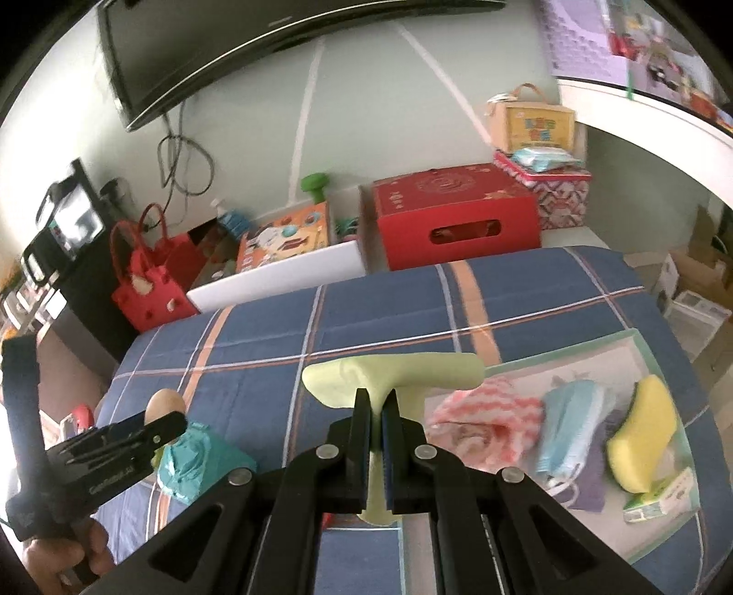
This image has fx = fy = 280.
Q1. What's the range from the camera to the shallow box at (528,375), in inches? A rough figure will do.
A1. About 10 inches.

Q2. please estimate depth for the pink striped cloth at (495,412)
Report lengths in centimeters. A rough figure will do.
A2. About 20 centimeters.

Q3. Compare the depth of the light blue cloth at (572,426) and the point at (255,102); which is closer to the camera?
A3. The light blue cloth at (572,426).

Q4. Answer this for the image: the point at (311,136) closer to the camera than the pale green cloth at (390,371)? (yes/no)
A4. No.

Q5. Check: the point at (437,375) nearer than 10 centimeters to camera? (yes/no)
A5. No.

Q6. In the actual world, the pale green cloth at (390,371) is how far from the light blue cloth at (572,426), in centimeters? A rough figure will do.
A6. About 18 centimeters.

